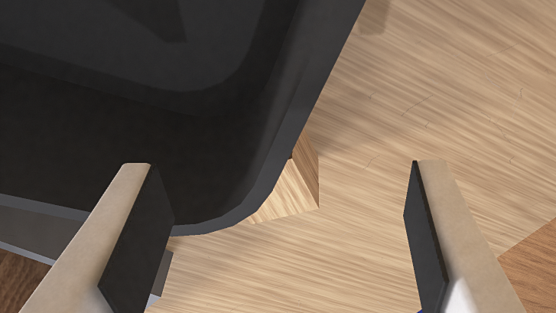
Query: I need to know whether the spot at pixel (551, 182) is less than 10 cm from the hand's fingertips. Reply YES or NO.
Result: NO.
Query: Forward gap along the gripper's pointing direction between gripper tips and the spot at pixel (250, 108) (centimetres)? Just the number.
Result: 7.1
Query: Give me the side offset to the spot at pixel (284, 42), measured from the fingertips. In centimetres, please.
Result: left 0.5
